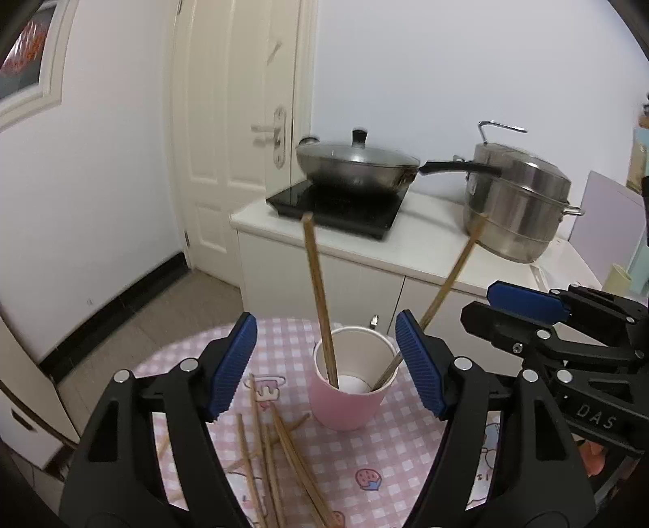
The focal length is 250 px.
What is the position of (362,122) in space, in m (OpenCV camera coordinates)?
(0.124, -0.443, 0.787)

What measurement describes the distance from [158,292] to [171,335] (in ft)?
1.377

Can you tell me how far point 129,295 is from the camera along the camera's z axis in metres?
1.211

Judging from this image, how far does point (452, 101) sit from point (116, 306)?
195.0cm

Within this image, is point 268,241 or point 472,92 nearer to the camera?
point 268,241

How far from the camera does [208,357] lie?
8.0cm

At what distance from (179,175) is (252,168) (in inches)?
23.50

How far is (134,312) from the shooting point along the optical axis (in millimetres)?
1181

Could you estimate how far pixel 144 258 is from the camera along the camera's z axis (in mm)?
1302

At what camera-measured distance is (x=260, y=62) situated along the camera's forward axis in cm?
79.7

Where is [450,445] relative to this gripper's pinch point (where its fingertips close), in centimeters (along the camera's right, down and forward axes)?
(3.1, 1.4, -8.8)

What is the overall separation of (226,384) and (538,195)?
23.34 inches

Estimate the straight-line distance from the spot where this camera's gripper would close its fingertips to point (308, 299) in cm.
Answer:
43.4

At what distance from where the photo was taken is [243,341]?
0.098m

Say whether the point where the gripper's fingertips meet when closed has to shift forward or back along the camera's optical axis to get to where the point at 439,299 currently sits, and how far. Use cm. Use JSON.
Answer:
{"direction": "forward", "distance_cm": 2.7}

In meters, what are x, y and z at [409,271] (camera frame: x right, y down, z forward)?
(0.145, 0.036, 0.428)

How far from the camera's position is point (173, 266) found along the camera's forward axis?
60.27 inches

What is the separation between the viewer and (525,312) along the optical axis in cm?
11.7

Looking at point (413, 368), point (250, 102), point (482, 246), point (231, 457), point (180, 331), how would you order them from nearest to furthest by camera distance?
1. point (413, 368)
2. point (231, 457)
3. point (482, 246)
4. point (250, 102)
5. point (180, 331)

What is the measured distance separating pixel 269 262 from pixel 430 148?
0.625m

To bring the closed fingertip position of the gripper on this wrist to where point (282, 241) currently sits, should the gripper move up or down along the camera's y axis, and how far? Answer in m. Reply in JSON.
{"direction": "up", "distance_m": 0.054}

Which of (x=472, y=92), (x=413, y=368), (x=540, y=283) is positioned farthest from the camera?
(x=472, y=92)

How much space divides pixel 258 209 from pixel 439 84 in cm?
68.5

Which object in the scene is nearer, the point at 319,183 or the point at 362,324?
the point at 362,324

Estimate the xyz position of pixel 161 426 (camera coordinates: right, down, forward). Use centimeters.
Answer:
(-20.6, 21.9, 20.1)

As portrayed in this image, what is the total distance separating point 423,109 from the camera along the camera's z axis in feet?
2.247

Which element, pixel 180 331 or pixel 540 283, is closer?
pixel 540 283
